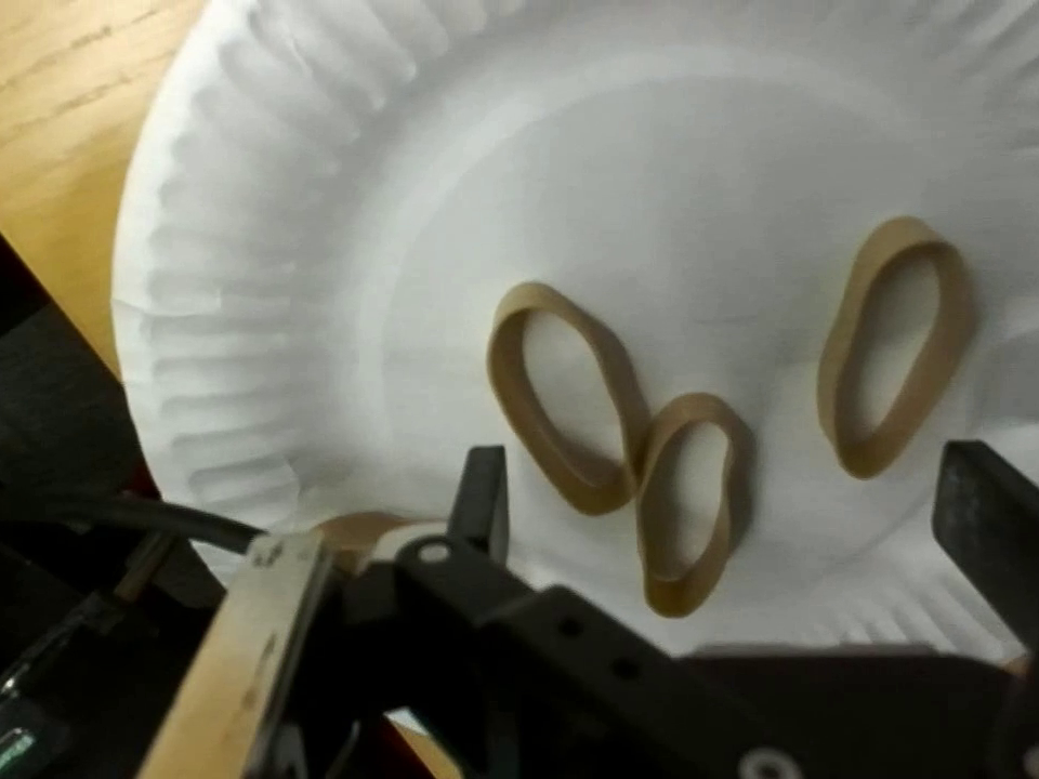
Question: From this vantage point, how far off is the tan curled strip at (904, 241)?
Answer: About 0.155 metres.

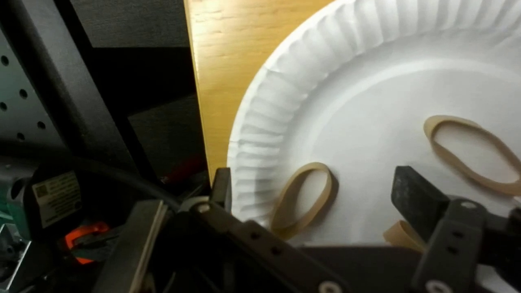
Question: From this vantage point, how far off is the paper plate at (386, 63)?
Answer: About 0.154 metres.

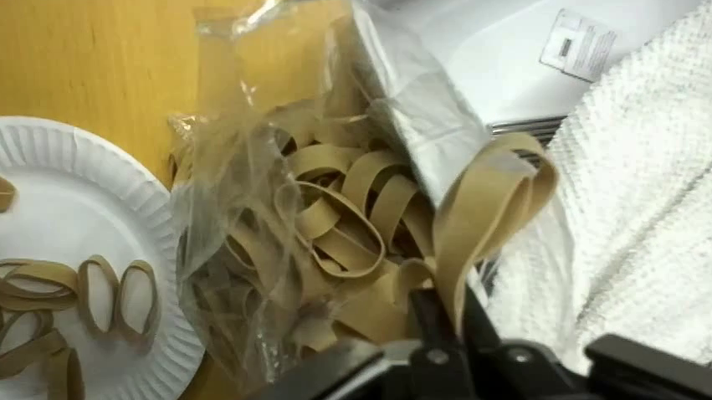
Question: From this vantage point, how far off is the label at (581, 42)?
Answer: About 0.371 metres.

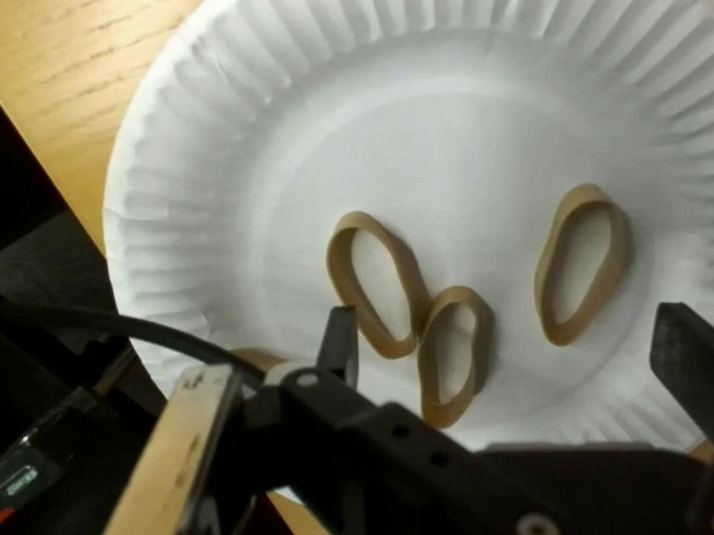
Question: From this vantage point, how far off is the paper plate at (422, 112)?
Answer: About 0.167 metres.

